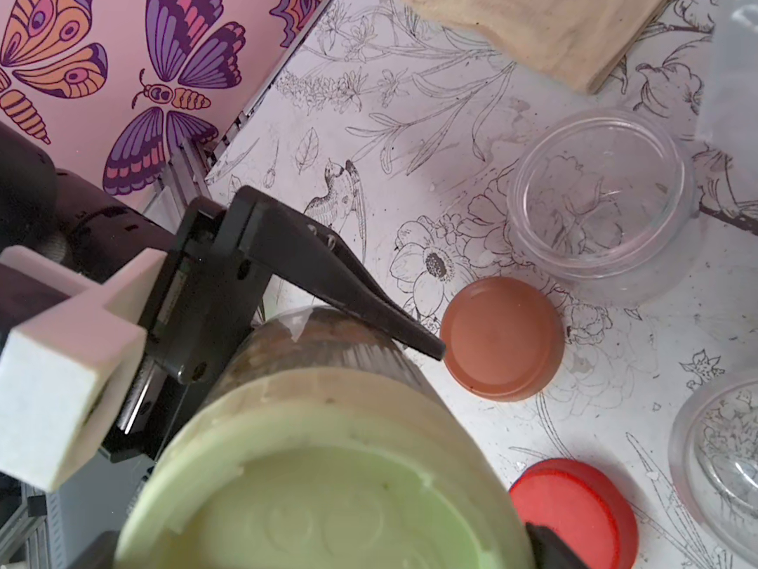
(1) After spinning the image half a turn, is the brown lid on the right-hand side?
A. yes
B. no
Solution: B
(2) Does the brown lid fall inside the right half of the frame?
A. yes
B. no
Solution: A
